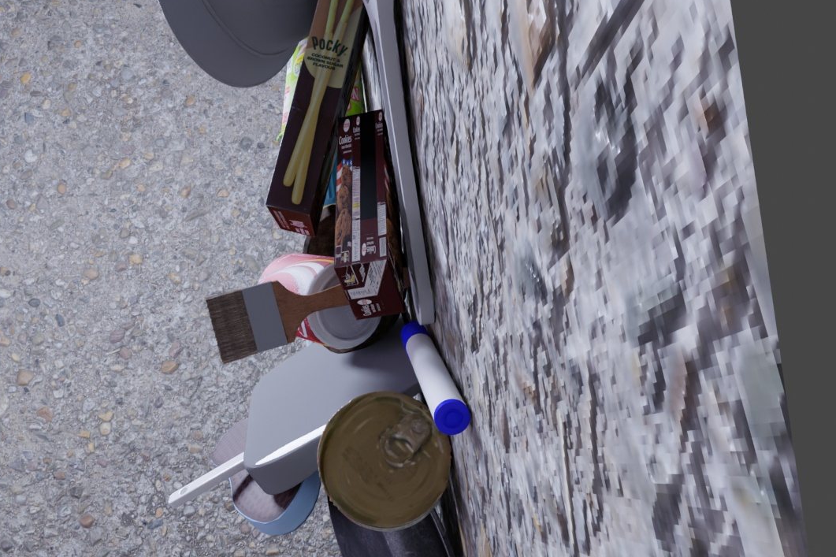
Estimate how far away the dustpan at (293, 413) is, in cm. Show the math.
Opposite edges: (167, 503), (402, 323)
Actual span across the line of sight: about 24.9 cm
Span in pixels = sqrt((402 - 167)^2 + (503 - 323)^2) = 296 px
Focal length: about 720 px
Depth = focal length * actual span / span in pixels = 720 * 24.9 / 296 = 60.6 cm
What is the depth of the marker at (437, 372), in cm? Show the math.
Opposite edges: (404, 324), (461, 433)
Actual span across the line of sight: about 7.4 cm
Span in pixels = sqrt((461 - 404)^2 + (433 - 324)^2) = 123 px
Depth = focal length * actual span / span in pixels = 720 * 7.4 / 123 = 43.3 cm
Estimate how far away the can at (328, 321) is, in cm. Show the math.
Opposite edges: (281, 255), (354, 347)
Actual span across the line of sight: about 8.9 cm
Span in pixels = sqrt((354 - 281)^2 + (347 - 255)^2) = 117 px
Depth = focal length * actual span / span in pixels = 720 * 8.9 / 117 = 54.8 cm
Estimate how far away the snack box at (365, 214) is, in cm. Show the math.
Opposite edges: (354, 115), (372, 318)
Actual span across the line of sight: about 13.5 cm
Span in pixels = sqrt((372 - 354)^2 + (318 - 115)^2) = 204 px
Depth = focal length * actual span / span in pixels = 720 * 13.5 / 204 = 47.6 cm
